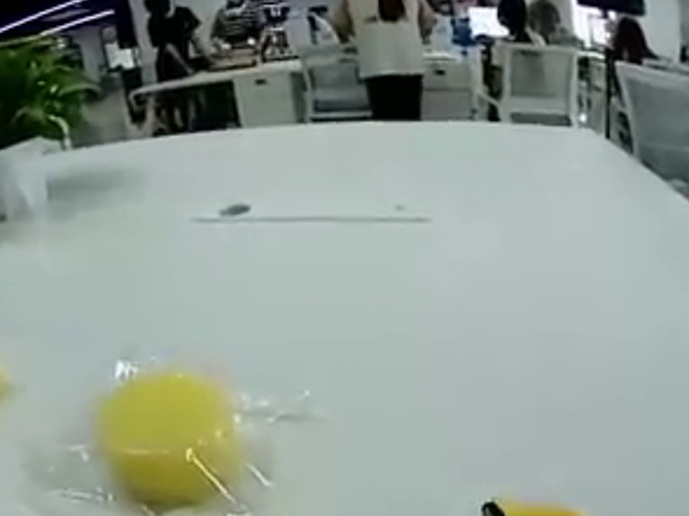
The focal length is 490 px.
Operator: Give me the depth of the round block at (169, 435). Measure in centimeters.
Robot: 23.1 centimeters from the camera.
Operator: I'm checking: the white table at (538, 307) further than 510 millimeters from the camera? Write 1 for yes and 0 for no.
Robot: 0
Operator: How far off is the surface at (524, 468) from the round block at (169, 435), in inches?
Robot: Best guess: 8.0 inches.
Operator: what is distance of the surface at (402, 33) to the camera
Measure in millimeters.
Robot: Close to 2509 millimeters.
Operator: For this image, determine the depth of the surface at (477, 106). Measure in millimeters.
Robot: The camera is 3024 millimeters from the surface at (477, 106).
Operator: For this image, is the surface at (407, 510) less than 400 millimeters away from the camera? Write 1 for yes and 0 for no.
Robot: 1
